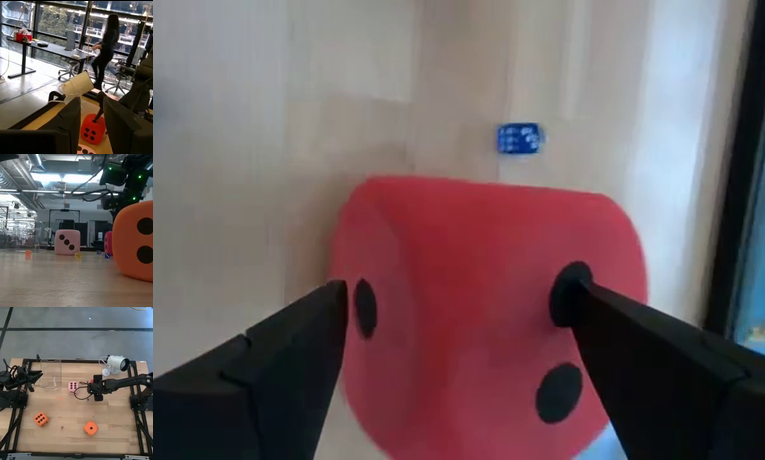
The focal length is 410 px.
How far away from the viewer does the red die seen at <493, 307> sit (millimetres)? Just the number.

94

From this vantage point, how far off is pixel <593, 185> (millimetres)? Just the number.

228

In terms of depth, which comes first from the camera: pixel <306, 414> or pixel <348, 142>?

pixel <306, 414>

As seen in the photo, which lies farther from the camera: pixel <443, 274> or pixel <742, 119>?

pixel <742, 119>

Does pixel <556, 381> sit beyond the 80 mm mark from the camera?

Yes.

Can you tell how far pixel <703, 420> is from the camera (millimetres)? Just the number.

67

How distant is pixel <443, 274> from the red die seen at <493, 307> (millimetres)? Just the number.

13

